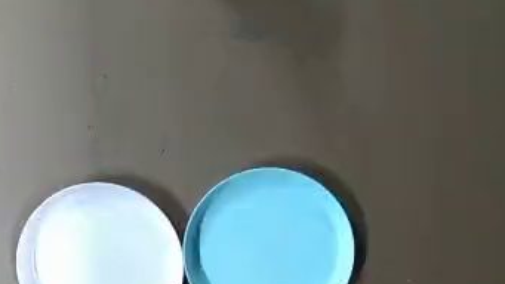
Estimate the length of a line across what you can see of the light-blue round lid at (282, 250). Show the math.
True size ≈ 18.3 cm
Endpoints: (184, 250), (353, 250)
Apparent size = 353 - 184 = 169 px
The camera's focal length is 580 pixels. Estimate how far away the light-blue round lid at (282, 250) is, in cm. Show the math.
Distance = focal length · true size / apparent size = 580 · 18.3 / 169 = 62.8 cm
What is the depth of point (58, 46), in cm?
61.7
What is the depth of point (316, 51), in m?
0.606
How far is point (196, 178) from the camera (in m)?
0.628
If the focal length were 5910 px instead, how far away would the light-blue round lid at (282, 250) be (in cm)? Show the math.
Distance = focal length · true size / apparent size = 5910 · 18.3 / 169 = 640.0 cm
